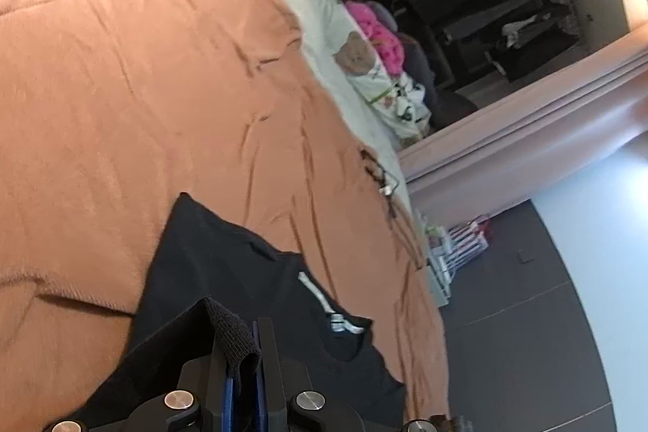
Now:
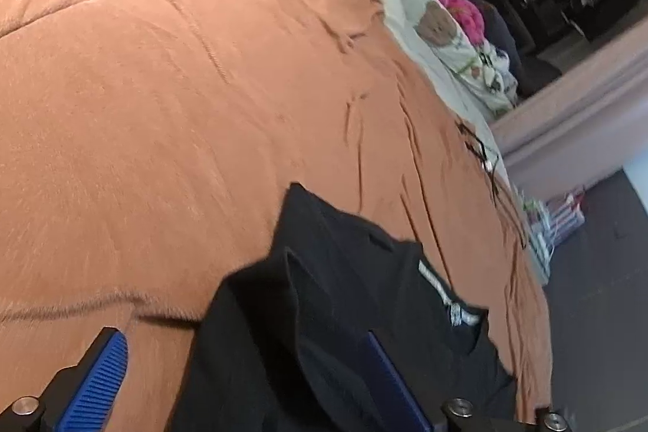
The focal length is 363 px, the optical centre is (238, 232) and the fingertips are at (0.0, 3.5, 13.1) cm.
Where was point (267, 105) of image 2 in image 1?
[168, 121]
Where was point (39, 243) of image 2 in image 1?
out of view
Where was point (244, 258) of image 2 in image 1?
[131, 254]
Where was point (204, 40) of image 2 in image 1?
[120, 56]
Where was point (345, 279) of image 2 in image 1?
[223, 281]
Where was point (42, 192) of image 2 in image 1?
out of view
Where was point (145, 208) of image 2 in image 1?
[50, 202]
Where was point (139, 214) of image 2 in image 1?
[44, 208]
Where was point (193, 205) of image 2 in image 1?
[90, 204]
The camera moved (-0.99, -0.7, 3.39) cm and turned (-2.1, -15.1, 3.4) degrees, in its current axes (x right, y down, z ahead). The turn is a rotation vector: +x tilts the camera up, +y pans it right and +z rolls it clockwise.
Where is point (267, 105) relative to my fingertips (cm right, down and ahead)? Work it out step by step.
Same point in image 1: (168, 121)
Lens distortion: too large to triangulate
Depth ≈ 30.2 cm
Right of the camera ≈ 2.6 cm
Down from the camera ≈ -11.0 cm
From the fingertips = (right, down, depth) - fingertips = (2.6, -11.0, 30.2) - (0.0, 3.5, 13.1) = (2.6, -14.5, 17.1) cm
Is that point where the fingertips would close? no
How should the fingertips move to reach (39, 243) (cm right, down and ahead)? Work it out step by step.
Same point in image 1: out of view, so can't triangulate
Depth ≈ 14.3 cm
Right of the camera ≈ -8.7 cm
Down from the camera ≈ 0.5 cm
From the fingertips = (right, down, depth) - fingertips = (-8.7, 0.5, 14.3) - (0.0, 3.5, 13.1) = (-8.7, -3.0, 1.2) cm
Is that point where the fingertips would close? no
